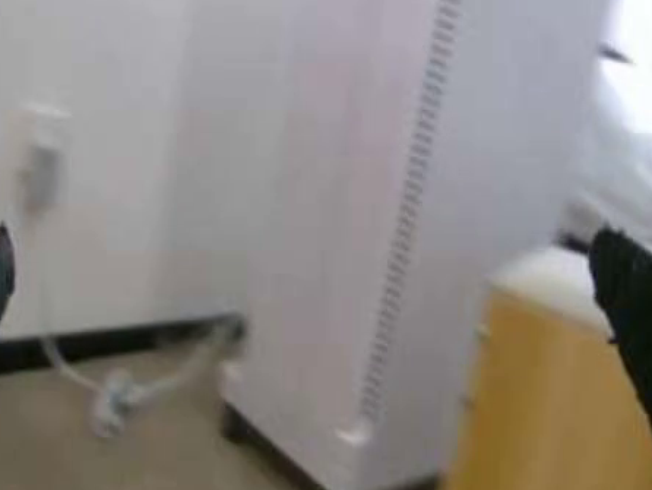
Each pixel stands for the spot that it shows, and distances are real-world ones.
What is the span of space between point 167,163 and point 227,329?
0.372 metres

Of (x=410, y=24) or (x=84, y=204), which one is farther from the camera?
(x=84, y=204)

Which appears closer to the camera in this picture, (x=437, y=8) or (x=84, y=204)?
(x=437, y=8)

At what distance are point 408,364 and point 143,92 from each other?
2.111ft

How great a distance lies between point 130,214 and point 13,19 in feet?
1.212

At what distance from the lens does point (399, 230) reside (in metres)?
1.038

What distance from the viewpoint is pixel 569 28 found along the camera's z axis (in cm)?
125.7

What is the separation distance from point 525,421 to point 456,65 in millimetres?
418

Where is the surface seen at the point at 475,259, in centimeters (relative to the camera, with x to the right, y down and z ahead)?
(24.1, 1.7, 120.0)

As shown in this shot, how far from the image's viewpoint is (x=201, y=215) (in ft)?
4.977

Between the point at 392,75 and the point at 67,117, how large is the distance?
0.600 m

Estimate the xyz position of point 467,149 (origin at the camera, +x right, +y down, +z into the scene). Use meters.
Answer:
(0.211, -0.110, 1.114)

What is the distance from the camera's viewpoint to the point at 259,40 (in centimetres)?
153.5

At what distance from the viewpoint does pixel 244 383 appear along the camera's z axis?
1222mm

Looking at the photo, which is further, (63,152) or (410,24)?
(63,152)

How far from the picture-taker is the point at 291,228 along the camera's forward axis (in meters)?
1.159

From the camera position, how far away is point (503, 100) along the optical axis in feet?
3.785

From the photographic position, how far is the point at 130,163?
4.470 feet

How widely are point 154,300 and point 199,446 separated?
13.19 inches

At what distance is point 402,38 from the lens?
1033 millimetres

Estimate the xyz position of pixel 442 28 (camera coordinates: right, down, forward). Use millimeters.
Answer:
(156, -226, 1007)
